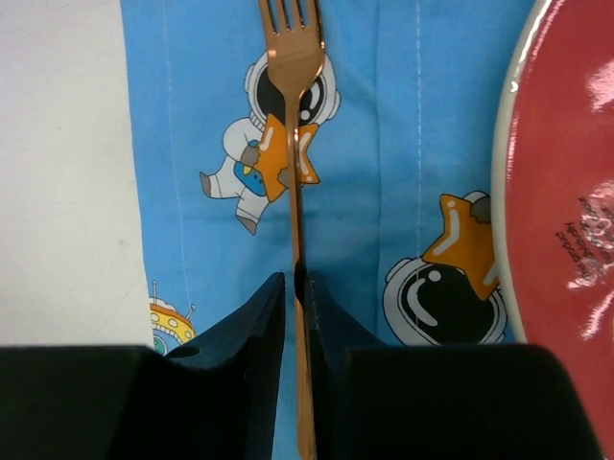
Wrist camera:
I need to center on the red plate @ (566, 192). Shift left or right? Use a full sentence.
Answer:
The side of the gripper that the red plate @ (566, 192) is on is the right.
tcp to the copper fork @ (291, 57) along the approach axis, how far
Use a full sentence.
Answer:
Ignoring sideways offset, the copper fork @ (291, 57) is ahead of the fingertips along the gripper's axis by 5.6 centimetres.
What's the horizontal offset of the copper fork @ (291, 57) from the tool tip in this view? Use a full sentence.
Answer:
The arm's lateral step to align the jaws with the copper fork @ (291, 57) is 0.1 centimetres left.
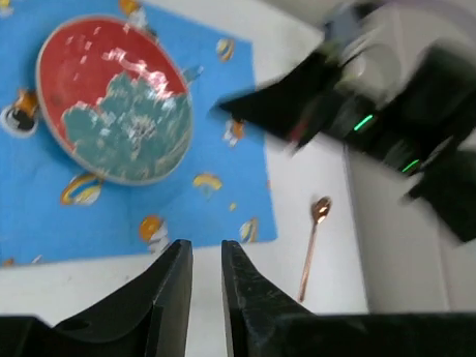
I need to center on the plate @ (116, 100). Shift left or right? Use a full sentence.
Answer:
The side of the gripper that the plate is on is the left.
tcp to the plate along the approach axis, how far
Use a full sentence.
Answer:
Ignoring sideways offset, the plate is ahead of the fingertips along the gripper's axis by 34.2 centimetres.
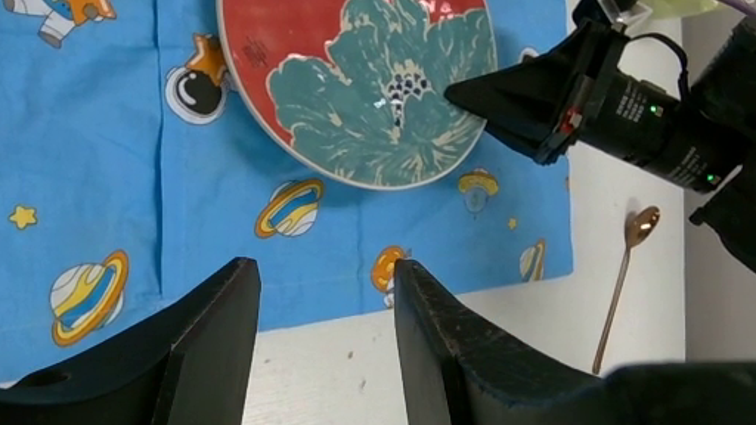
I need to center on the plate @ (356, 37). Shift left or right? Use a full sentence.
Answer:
The side of the gripper that the plate is on is the right.
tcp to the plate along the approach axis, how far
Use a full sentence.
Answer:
Ignoring sideways offset, the plate is ahead of the fingertips along the gripper's axis by 26.6 centimetres.
